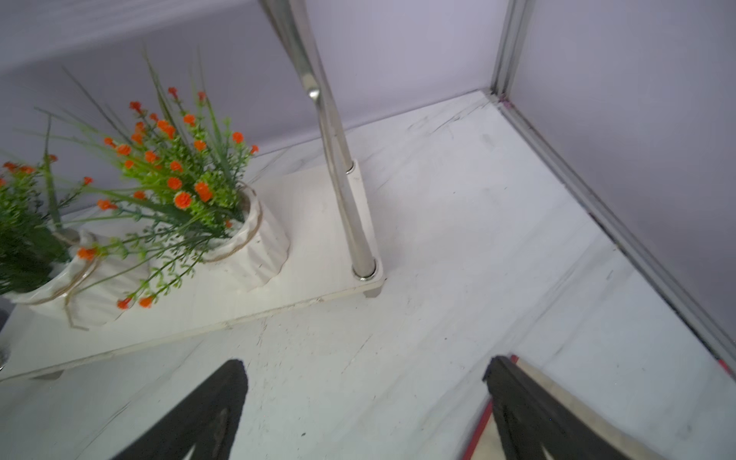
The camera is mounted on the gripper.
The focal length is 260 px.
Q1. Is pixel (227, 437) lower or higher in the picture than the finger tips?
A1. lower

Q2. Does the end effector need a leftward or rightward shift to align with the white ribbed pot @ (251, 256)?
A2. left

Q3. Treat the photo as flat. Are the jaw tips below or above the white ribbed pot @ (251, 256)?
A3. below

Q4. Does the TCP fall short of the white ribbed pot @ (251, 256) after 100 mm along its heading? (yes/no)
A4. yes

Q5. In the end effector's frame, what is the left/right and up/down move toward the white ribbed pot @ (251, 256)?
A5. 121 mm to the left, then 61 mm down

